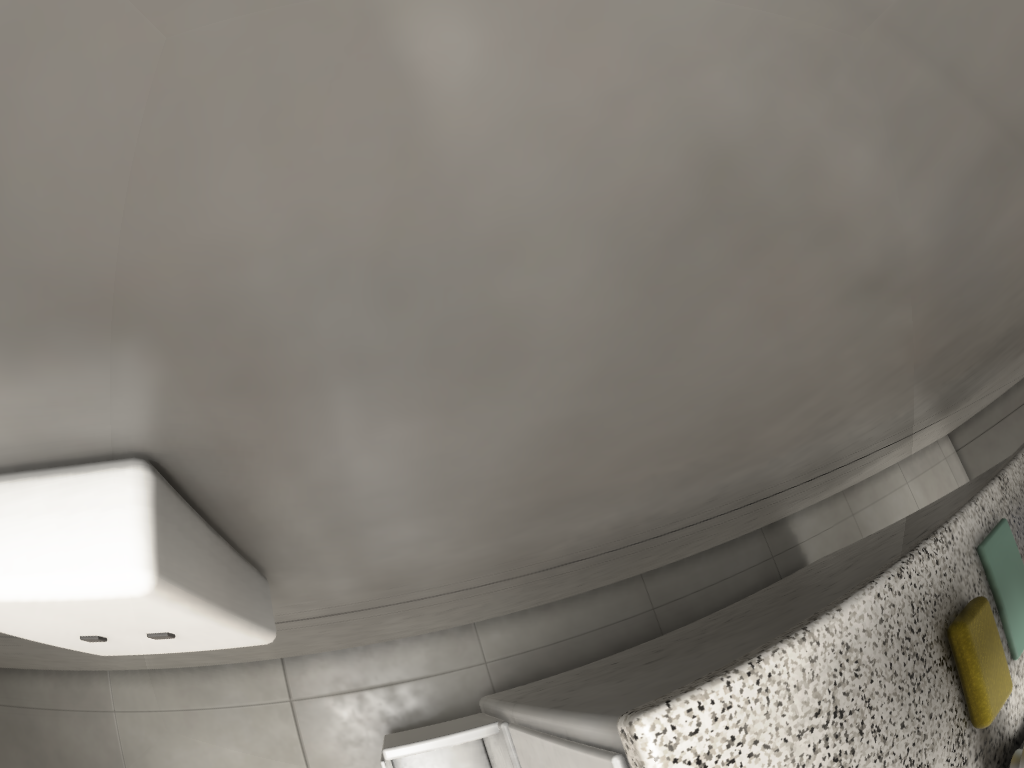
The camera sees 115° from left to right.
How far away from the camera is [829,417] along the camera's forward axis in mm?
386

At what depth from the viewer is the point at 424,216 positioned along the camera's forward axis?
0.329 ft

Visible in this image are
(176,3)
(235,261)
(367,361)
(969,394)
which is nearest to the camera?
(176,3)

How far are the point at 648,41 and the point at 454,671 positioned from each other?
118.3cm

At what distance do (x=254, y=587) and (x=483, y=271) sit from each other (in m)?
0.237

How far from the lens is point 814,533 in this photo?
4.646ft

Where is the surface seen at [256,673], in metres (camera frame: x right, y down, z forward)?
(-0.561, 0.636, 0.903)

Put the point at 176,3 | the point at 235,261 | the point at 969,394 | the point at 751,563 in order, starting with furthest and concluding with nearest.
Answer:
the point at 751,563 → the point at 969,394 → the point at 235,261 → the point at 176,3

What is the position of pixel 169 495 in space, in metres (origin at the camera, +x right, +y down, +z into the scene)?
(-0.120, 0.039, 0.149)

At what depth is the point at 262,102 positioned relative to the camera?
0.221 ft

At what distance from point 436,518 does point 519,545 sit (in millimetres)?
153

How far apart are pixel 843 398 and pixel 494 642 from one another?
977mm

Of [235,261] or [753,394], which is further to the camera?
[753,394]

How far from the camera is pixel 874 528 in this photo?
148.0 cm

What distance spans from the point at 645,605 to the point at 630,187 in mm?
1281

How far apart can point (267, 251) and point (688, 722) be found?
342 mm

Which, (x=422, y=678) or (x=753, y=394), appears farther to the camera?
(x=422, y=678)

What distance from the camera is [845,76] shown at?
3.50 inches

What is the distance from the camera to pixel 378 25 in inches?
2.48

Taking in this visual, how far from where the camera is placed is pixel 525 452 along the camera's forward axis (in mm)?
230

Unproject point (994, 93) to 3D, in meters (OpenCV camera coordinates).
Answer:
(0.161, -0.097, 0.096)

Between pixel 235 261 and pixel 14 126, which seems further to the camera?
pixel 235 261

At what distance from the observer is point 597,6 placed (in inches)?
2.70
